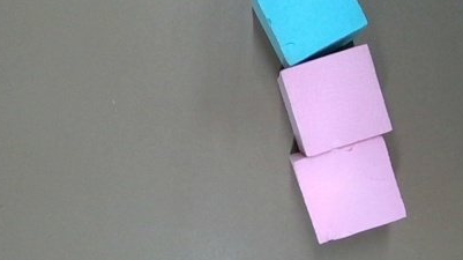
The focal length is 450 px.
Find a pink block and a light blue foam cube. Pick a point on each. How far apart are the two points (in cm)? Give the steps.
Pink block: at (349, 186), depth ~ 30.3 cm
Light blue foam cube: at (305, 4), depth ~ 29.3 cm
Offset in the image plane ~ 12.4 cm
Depth offset = 30.3 - 29.3 = 1.0 cm
Total distance = sqrt(offset in the image plane**2 + depth offset**2) = sqrt(12.4**2 + 1.0**2) = 12.4 cm
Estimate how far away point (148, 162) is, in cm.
36.3
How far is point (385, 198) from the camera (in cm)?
30.4
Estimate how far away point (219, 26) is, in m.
0.35
